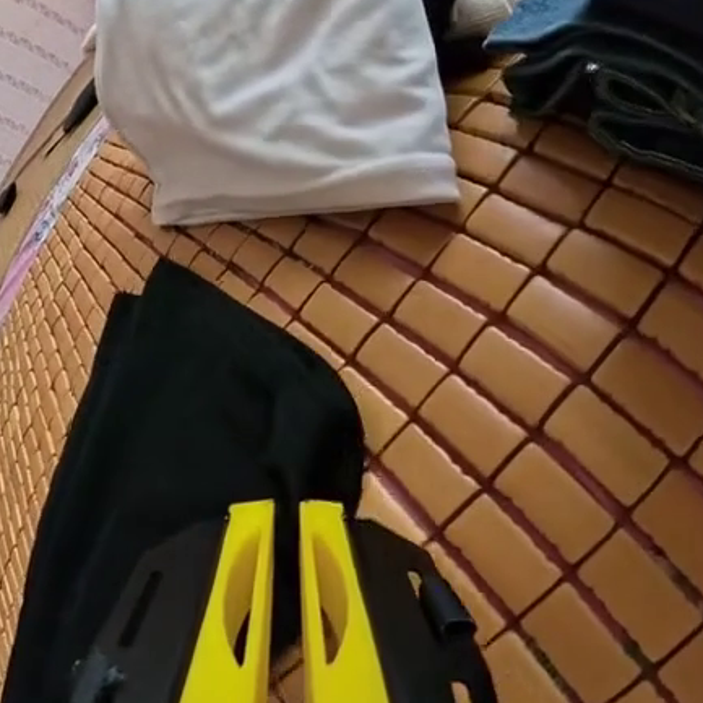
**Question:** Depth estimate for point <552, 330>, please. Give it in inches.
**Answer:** Point <552, 330> sits about 5.8 inches away.

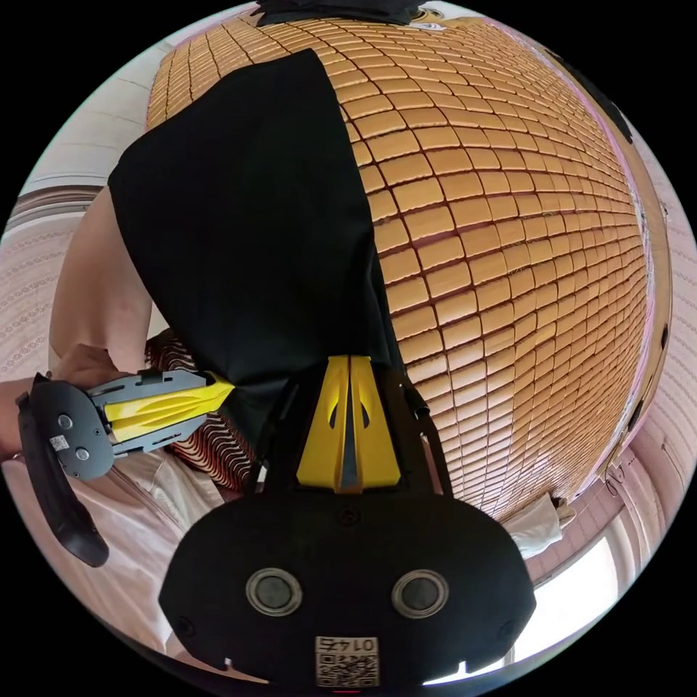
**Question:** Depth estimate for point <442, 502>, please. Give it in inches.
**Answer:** Point <442, 502> sits about 1.8 inches away.

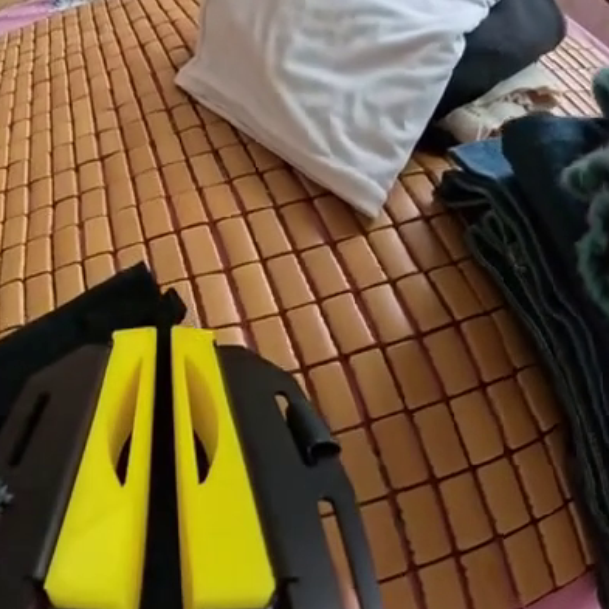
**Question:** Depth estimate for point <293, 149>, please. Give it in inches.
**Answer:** Point <293, 149> sits about 11.3 inches away.

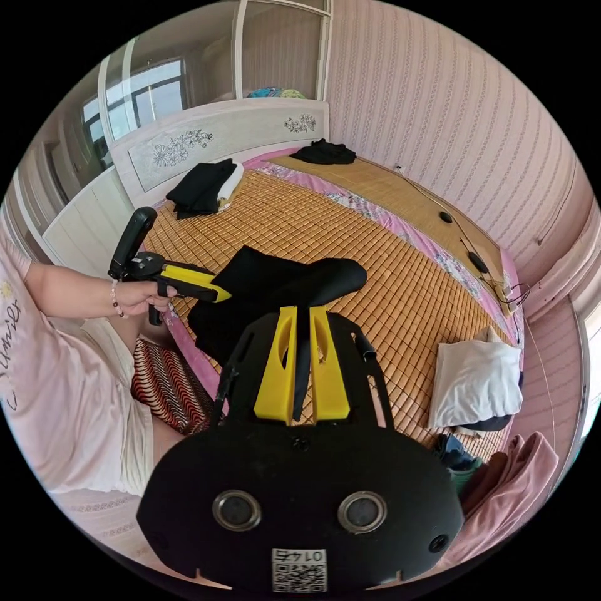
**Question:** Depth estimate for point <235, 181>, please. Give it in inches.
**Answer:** Point <235, 181> sits about 26.8 inches away.

